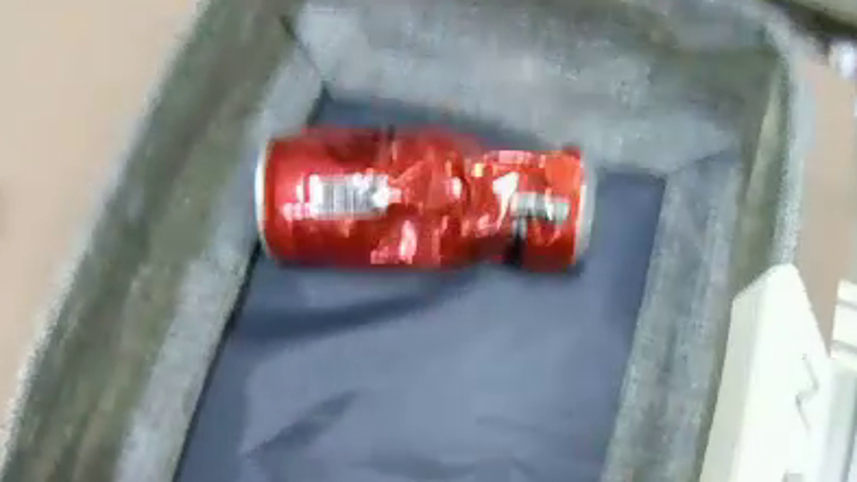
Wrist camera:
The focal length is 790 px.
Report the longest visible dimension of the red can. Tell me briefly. At full length, the red can measures close to 12.9 cm.
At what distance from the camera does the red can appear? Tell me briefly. Relative to the camera, the red can sits at a depth of 30.1 cm.
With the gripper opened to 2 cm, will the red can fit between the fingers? Nope
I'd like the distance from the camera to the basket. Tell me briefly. From the lens, the basket is about 24.9 cm away.
